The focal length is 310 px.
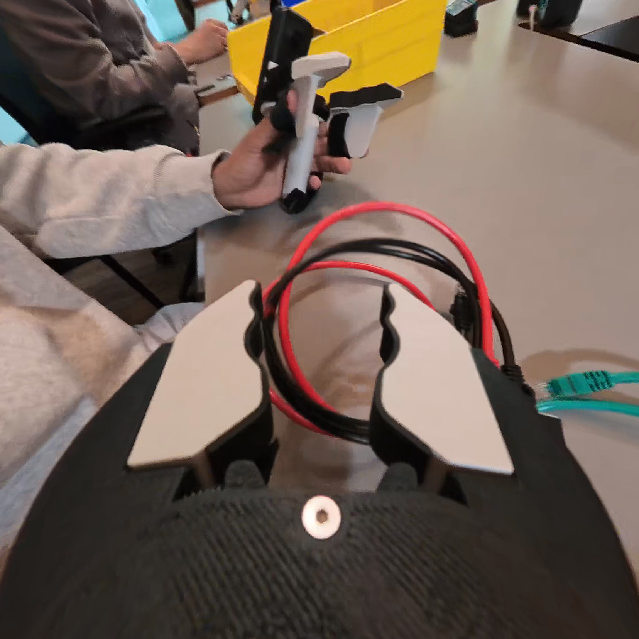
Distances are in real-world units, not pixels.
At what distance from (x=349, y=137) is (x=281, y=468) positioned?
1.017 ft

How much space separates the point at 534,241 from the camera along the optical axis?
10.22 inches

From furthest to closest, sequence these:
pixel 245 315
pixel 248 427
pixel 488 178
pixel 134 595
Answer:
pixel 488 178, pixel 245 315, pixel 248 427, pixel 134 595

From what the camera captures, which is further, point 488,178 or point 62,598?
point 488,178

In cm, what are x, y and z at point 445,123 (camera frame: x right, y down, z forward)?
(16.4, -25.8, 38.9)

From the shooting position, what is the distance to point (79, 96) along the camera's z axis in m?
0.654

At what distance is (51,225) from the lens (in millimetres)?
344

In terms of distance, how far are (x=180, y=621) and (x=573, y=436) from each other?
21.7cm

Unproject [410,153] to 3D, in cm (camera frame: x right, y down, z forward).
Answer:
(11.3, -20.5, 36.9)

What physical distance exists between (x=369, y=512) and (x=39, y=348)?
33.8cm

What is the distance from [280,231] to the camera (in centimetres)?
34.3

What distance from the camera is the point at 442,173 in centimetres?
33.5

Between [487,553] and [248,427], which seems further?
[248,427]

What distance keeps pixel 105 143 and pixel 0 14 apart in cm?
23.8

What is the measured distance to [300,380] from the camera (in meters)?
0.214

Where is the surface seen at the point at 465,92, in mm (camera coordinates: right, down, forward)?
(208, -324, 419)

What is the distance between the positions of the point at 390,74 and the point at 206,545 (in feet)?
1.912

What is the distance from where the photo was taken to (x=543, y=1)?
18.33 inches

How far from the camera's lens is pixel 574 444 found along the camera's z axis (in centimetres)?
17.9

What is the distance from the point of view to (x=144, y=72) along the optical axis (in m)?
0.683

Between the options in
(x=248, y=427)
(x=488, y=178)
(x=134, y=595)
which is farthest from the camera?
(x=488, y=178)

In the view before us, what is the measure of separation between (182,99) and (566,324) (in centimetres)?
91.4
